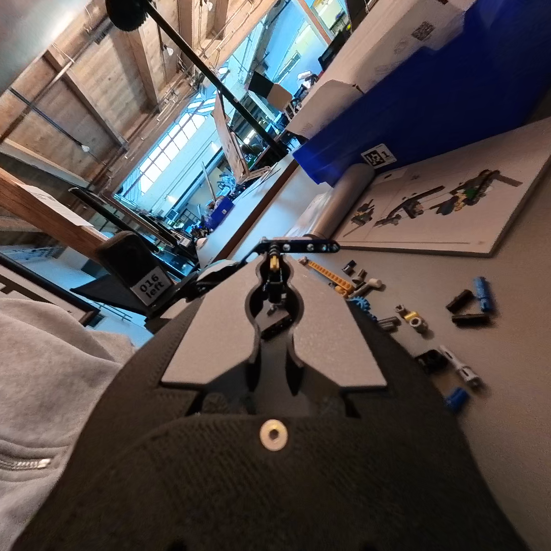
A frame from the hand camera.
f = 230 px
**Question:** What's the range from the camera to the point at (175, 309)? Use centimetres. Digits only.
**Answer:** 21.5

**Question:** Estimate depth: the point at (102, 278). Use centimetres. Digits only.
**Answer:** 116.3

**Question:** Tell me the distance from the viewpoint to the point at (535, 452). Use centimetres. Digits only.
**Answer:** 8.9

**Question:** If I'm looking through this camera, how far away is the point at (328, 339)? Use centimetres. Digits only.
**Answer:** 7.7

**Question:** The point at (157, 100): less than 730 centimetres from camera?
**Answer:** Yes

